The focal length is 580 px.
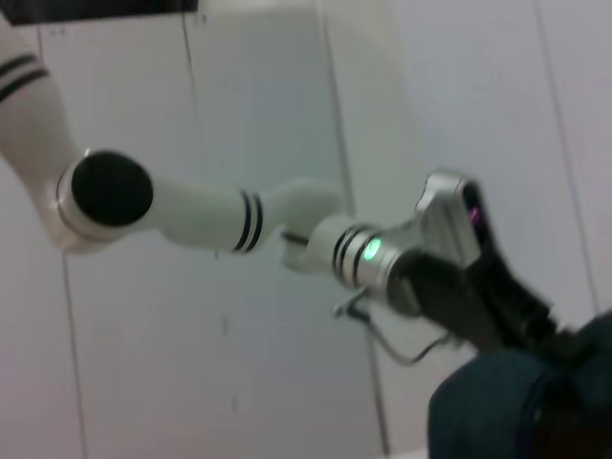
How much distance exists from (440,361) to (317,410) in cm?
39.7

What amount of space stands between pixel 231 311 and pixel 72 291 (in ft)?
1.207

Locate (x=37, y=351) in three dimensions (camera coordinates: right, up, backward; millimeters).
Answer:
(-619, -271, -1317)

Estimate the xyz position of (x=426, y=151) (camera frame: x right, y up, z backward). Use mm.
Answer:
(199, 138, -1006)

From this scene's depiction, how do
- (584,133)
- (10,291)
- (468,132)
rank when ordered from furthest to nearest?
(10,291), (468,132), (584,133)

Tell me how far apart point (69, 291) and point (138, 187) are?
1009 millimetres

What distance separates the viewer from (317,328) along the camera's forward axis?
4.532 feet

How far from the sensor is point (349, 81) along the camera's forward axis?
129.8 cm

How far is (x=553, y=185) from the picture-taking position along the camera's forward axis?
737 millimetres

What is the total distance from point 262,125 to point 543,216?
2.719ft

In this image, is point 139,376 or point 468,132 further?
point 139,376

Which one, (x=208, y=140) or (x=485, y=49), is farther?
(x=208, y=140)

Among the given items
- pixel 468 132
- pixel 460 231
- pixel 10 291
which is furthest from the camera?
pixel 10 291

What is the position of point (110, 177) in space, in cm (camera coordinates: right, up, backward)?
(-15.2, 4.0, -43.8)

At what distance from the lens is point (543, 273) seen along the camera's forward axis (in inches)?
30.50

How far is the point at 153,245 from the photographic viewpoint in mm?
1377

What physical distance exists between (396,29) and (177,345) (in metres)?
0.838

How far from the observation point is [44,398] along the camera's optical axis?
1.305 metres

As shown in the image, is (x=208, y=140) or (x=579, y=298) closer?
(x=579, y=298)

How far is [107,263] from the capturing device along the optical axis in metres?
1.363

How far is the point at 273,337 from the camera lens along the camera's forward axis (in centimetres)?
137.0

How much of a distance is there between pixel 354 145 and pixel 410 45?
0.344 metres

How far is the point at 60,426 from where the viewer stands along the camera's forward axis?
130.0cm
